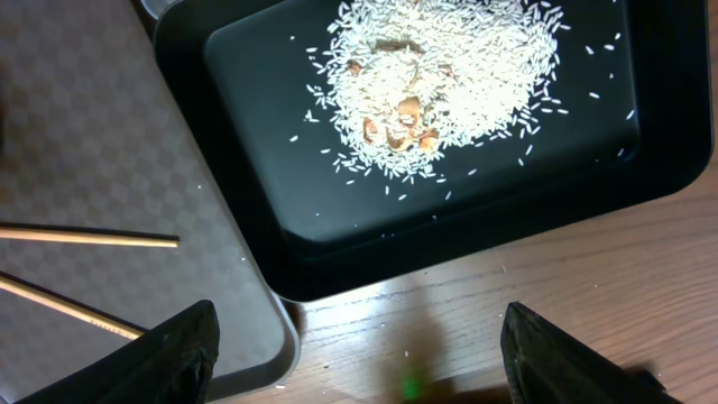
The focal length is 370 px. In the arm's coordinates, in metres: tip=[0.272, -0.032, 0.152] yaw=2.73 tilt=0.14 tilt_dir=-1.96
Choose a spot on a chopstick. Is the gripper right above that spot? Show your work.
Chopstick: at (65, 309)
Going straight down, the gripper lands at: (357, 182)
Gap right in the image ≈ -0.238 m
Gap up in the image ≈ -0.109 m
Image right, in the arm's axes = (cos(yaw), sin(yaw)) = (cos(2.73), sin(2.73)) = (-0.916, 0.400)
Image up, in the arm's axes = (-sin(yaw), cos(yaw)) = (-0.400, -0.916)
Move = gap right * image right + gap up * image up = -0.238 * (-0.916, 0.400) + (-0.109) * (-0.400, -0.916) = (0.262, 0.005) m
Goal = tip + move = (0.272, -0.032) + (0.262, 0.005) = (0.534, -0.027) m
Distance to move = sqrt(0.262^2 + 0.005^2) = 0.262 m
Lined up (within 0.02 m)? 0.262 >= 0.02, so no
